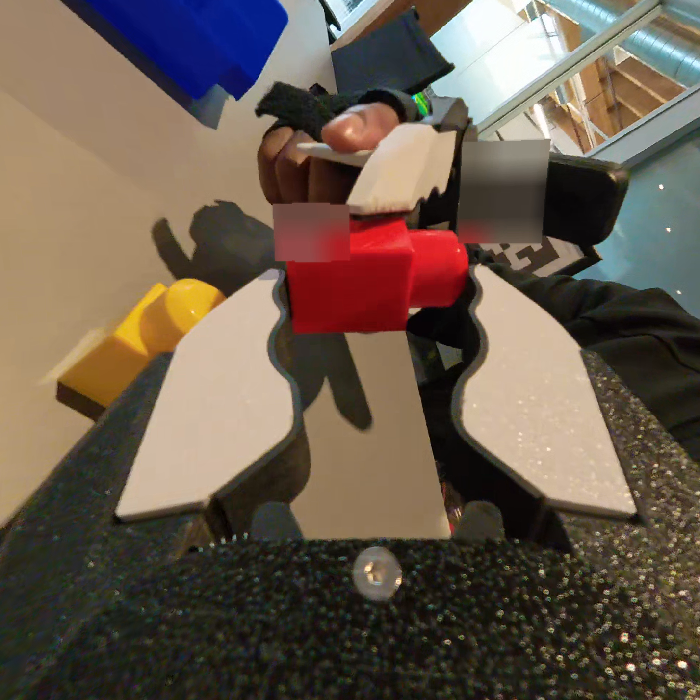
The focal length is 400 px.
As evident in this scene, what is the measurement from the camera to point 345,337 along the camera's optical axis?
0.335 meters

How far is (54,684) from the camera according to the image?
4.8 cm

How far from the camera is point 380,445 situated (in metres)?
0.305

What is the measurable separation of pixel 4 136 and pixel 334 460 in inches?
8.97

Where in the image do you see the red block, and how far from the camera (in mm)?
[353, 289], 120 mm

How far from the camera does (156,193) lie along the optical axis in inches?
9.14

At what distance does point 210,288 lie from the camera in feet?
0.490

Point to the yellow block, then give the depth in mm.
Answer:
[139, 345], 138 mm

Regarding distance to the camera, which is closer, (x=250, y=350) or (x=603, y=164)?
(x=250, y=350)

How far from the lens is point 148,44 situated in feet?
0.900

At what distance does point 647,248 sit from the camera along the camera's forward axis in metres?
1.929

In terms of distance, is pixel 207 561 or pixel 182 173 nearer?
pixel 207 561

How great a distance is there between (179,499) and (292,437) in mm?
19

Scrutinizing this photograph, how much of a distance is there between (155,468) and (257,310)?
1.84 inches

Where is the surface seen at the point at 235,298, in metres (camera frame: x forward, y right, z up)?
(0.111, -0.031, 0.015)

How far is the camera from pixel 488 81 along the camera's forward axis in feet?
10.160

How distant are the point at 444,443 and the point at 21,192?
14.42 inches

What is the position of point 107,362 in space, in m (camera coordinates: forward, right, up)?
(0.143, -0.082, -0.003)

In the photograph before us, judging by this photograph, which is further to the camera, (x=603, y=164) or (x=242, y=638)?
(x=603, y=164)
